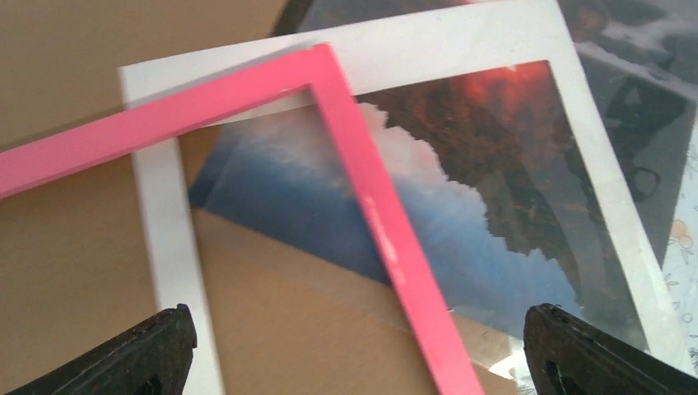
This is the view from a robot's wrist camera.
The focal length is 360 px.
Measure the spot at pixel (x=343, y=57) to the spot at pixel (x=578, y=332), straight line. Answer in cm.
20.8cm
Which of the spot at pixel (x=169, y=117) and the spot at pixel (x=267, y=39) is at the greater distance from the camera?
The spot at pixel (x=267, y=39)
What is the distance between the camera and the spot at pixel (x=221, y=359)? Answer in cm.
19.6cm
